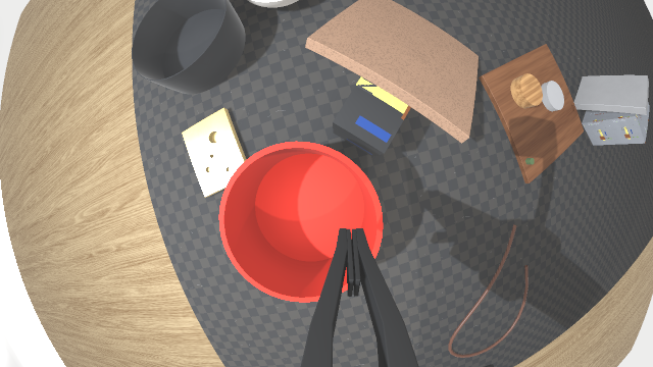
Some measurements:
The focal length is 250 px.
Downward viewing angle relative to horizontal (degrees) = 85
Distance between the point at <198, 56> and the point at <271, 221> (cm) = 23
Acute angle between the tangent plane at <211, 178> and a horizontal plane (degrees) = 0
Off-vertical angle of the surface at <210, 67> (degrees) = 1
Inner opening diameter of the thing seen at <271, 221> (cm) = 12
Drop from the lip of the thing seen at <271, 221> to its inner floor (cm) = 8
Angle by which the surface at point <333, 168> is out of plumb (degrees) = 89
